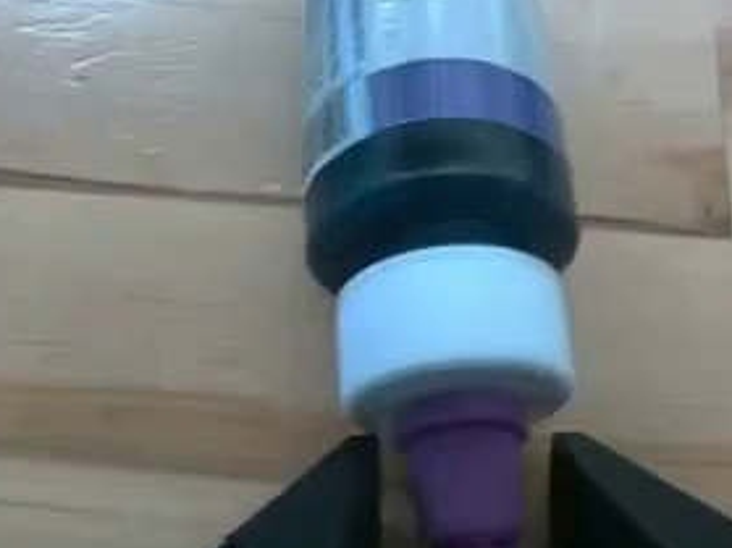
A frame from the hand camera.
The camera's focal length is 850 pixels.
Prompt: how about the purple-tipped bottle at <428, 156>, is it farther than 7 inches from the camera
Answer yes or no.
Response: no

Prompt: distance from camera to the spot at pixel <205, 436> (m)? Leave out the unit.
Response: 0.117

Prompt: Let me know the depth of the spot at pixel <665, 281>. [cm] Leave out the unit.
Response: 12.4

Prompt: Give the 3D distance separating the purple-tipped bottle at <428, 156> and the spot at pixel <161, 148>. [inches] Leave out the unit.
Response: 2.4

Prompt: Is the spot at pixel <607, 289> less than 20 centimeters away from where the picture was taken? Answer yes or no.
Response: yes

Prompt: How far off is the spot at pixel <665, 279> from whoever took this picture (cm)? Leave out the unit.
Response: 12.4

